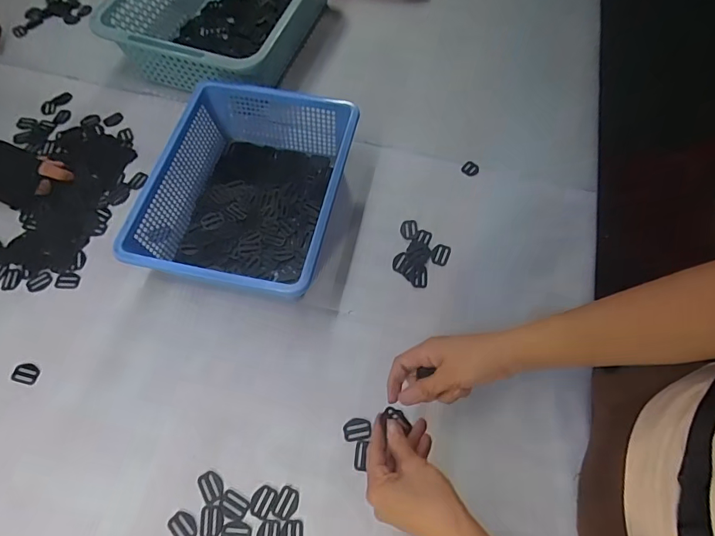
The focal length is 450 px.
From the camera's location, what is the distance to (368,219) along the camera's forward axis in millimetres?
633

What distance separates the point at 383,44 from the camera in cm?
91.1

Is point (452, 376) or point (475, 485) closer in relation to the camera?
point (452, 376)

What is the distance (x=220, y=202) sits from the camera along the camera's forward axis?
25.49 inches

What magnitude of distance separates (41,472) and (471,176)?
0.675 meters

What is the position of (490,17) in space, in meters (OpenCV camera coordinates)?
(0.307, -0.580, 1.029)

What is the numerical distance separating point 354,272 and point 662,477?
1.268 feet

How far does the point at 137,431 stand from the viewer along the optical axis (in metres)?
0.523

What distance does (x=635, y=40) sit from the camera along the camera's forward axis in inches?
31.12

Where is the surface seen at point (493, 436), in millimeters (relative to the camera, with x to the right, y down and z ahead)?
(157, 195, 516)

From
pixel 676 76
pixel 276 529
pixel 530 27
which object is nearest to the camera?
pixel 276 529

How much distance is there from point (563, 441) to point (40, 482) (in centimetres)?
59.4

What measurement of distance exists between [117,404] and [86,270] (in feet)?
0.661

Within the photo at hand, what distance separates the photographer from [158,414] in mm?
533

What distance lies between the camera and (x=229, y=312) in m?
0.591

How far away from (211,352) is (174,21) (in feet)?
2.002

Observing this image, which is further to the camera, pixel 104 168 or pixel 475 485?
pixel 104 168

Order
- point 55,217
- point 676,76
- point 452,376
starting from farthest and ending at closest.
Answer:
point 676,76 > point 55,217 > point 452,376

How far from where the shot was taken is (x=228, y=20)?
32.51 inches

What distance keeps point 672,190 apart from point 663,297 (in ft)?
2.355

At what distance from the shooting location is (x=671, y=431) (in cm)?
36.5

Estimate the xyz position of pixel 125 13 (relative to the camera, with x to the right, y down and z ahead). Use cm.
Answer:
(-36.3, -40.0, 69.8)

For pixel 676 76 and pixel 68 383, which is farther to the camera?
pixel 676 76
